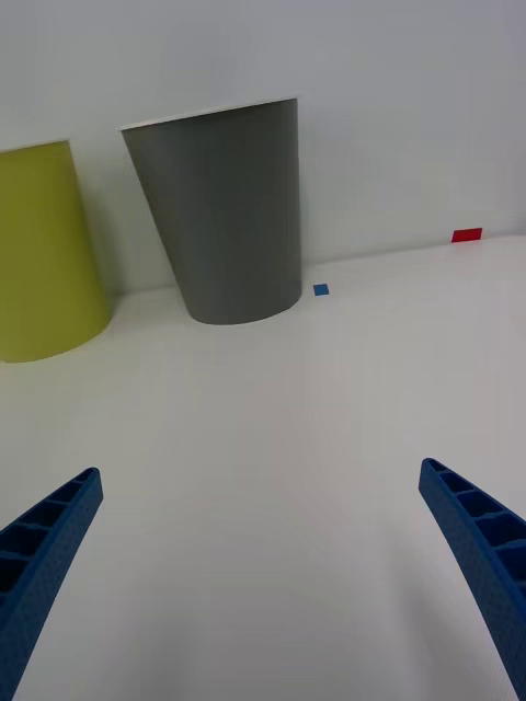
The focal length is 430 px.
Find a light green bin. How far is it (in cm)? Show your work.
Pixel: (43, 259)
Edge pixels: (56, 142), (56, 355)
Apparent size = 355 − 142 = 213 px
True size ≈ 24.2 cm
Distance = focal length × true size / apparent size = 430 × 24.2 / 213 = 48.9 cm
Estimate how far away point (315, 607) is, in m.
0.218
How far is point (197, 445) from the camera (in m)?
0.341
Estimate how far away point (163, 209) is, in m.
0.467
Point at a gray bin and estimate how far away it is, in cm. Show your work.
Pixel: (231, 207)
Edge pixels: (208, 111), (243, 324)
Apparent size = √((243 − 208)² + (324 − 111)²) = 216 px
True size ≈ 23.0 cm
Distance = focal length × true size / apparent size = 430 × 23.0 / 216 = 45.8 cm
